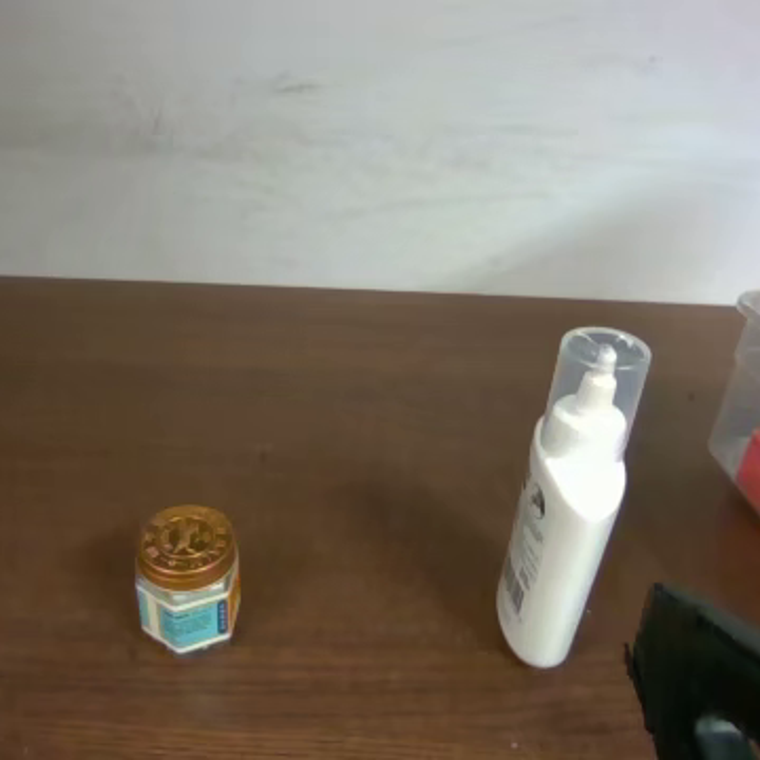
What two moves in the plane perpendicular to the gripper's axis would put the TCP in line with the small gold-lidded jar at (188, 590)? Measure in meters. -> Move 0.047 m to the left and 0.118 m down.
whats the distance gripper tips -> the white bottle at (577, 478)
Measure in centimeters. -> That's about 17.1 cm.
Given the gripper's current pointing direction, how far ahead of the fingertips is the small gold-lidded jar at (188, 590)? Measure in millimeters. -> About 133 mm, forward only.
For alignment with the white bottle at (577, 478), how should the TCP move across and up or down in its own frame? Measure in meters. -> In the gripper frame, pointing the fingers straight at the white bottle at (577, 478) calls for a shift of 0.093 m to the right and 0.063 m down.
